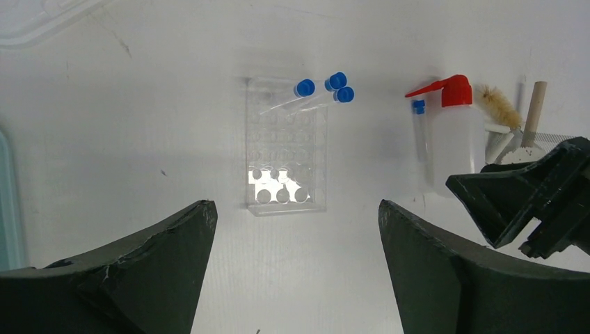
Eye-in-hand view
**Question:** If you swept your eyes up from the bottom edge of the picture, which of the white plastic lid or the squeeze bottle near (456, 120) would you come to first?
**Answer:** the squeeze bottle

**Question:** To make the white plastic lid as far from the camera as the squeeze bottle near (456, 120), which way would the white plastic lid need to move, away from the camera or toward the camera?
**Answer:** away from the camera

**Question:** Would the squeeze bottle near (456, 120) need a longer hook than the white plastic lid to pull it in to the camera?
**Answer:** yes

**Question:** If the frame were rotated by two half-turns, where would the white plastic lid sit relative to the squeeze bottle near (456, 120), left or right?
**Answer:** left

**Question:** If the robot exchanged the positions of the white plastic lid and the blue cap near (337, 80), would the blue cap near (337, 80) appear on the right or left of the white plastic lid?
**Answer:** left

